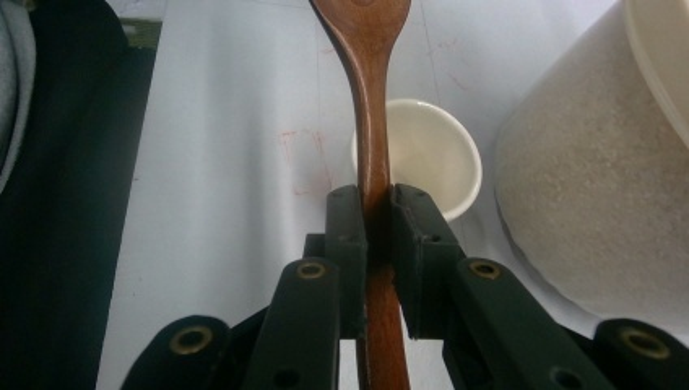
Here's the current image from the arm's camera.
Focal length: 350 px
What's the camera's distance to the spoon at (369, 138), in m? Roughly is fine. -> Roughly 0.10 m.
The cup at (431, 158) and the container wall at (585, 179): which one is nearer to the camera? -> The container wall.
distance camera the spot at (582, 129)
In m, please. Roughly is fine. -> Looks like 0.16 m.
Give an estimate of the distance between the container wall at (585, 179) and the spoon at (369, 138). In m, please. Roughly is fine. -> 0.12 m
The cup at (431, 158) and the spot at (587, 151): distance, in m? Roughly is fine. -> My estimate is 0.07 m.
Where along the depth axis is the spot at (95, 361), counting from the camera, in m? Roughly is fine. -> Around 0.17 m.
